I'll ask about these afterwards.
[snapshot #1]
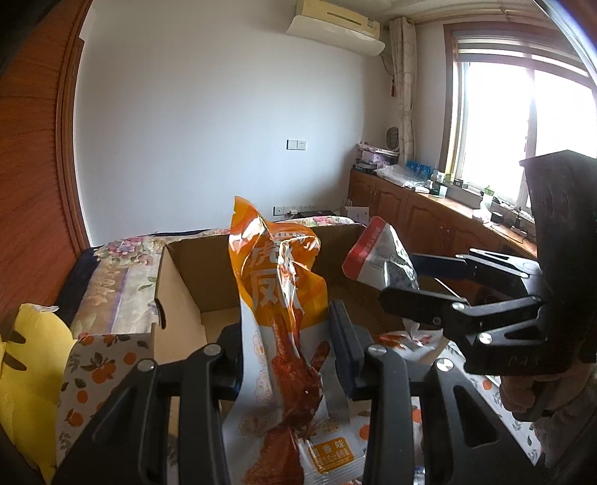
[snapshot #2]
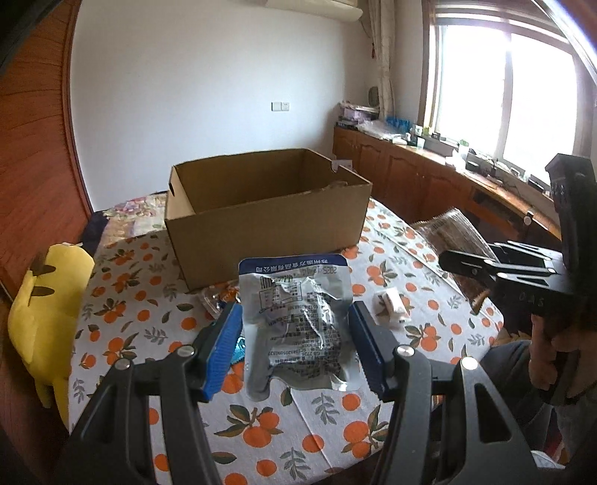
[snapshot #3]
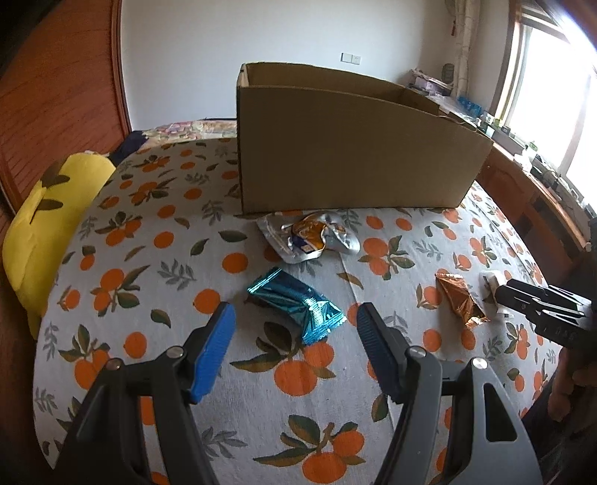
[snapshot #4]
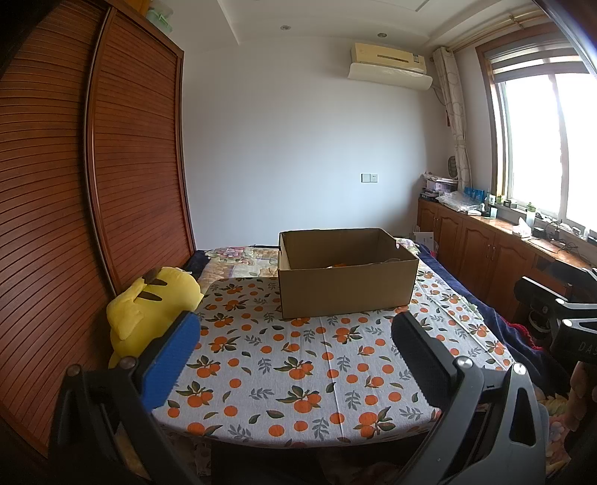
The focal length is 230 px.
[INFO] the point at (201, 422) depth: 23.8 centimetres
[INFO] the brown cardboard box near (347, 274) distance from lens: 43.9 centimetres
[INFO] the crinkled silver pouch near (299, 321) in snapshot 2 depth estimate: 10.8 centimetres
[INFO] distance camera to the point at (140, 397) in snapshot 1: 4.7 centimetres
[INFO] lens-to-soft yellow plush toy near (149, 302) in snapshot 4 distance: 59.5 centimetres
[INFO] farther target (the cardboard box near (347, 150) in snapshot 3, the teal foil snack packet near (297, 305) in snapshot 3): the cardboard box
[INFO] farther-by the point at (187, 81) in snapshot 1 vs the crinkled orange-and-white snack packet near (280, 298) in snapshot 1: 112.6 centimetres
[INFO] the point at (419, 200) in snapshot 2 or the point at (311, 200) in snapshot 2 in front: the point at (311, 200) in snapshot 2
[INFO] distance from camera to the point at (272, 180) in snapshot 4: 212.3 centimetres
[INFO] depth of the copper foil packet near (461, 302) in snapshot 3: 16.1 centimetres
